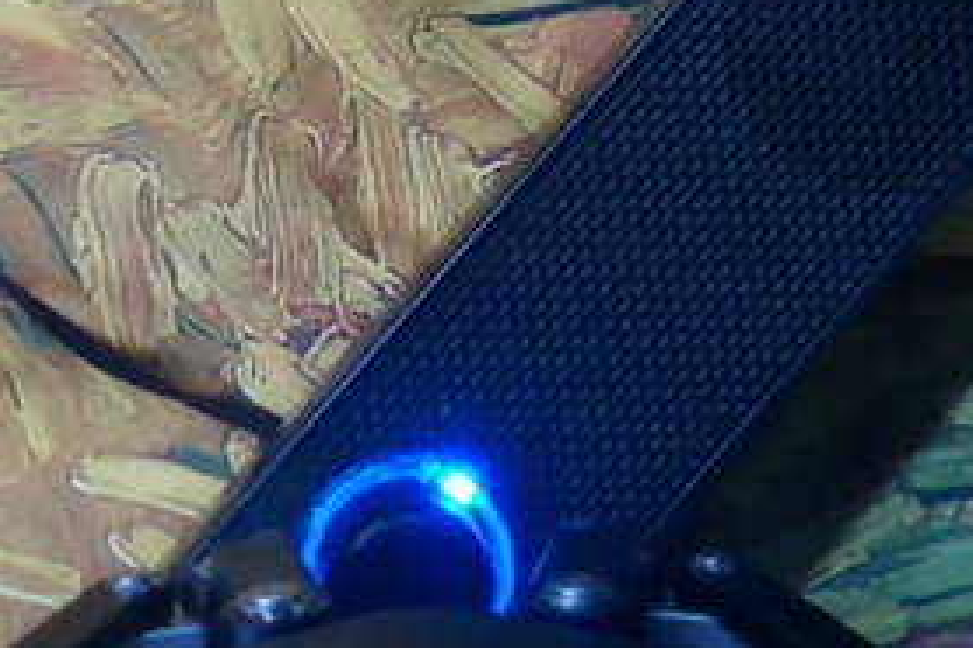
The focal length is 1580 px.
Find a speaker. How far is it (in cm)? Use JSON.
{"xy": [831, 82], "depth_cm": 26.5}
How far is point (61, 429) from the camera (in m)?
0.316
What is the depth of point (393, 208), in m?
0.318
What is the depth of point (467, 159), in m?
0.318
